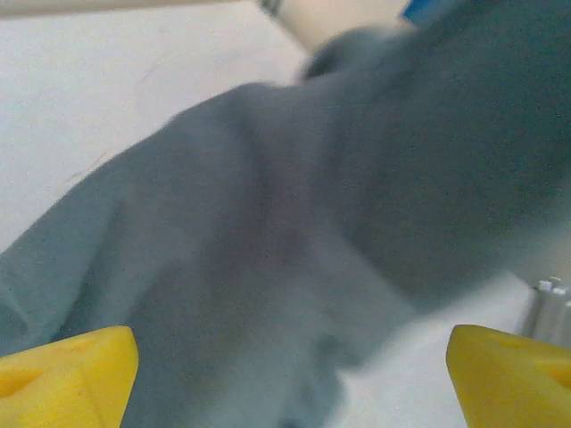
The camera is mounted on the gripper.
From where the picture was taken, the spot at (543,290) is about 568 millimetres away.
Looking at the spot at (479,336) and the spot at (261,33), what sits nearer the lens is the spot at (479,336).
A straight line from the spot at (223,49) to the spot at (479,336) would be 561 millimetres long.
Of the two, the spot at (102,392) and the spot at (223,49), the one nearest the camera is the spot at (102,392).
The estimated depth of the spot at (367,403) from the camera is 344 millimetres.
The scene depth at the spot at (158,69) is 464 millimetres.
